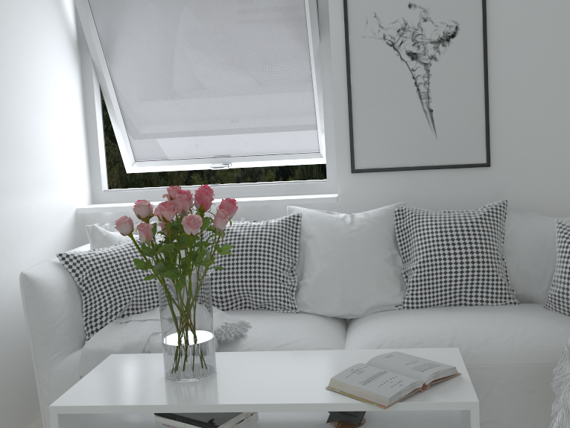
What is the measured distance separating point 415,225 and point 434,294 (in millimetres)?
344

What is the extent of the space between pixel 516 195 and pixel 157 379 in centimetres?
215

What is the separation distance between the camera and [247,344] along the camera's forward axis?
2649mm

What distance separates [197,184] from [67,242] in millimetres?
4611

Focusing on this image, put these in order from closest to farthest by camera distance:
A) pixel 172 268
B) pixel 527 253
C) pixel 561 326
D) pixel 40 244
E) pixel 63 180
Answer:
pixel 172 268, pixel 561 326, pixel 527 253, pixel 40 244, pixel 63 180

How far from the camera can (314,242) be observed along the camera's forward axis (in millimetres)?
3096

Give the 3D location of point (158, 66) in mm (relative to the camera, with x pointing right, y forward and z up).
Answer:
(-721, 3780, 840)

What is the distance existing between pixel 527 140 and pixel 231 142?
67.6 inches

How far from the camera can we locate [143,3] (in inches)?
140

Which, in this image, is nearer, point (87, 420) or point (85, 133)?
point (87, 420)

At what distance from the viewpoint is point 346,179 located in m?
3.50

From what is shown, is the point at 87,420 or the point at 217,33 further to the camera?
the point at 217,33

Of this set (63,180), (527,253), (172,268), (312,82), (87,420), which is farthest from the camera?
(312,82)

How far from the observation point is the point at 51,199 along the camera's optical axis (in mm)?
3383

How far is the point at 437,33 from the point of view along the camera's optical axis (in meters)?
3.34

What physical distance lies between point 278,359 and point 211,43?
2.08 metres

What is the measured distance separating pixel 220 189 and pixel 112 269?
0.97 meters

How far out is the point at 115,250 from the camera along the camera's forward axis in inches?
119

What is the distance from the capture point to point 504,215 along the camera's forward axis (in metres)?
3.03

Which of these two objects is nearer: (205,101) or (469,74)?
(469,74)

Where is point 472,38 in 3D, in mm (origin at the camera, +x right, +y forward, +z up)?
(954, 3318, 895)

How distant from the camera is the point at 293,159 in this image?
4.04 metres

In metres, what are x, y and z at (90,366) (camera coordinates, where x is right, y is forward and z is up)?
(-0.76, 2.62, -0.59)
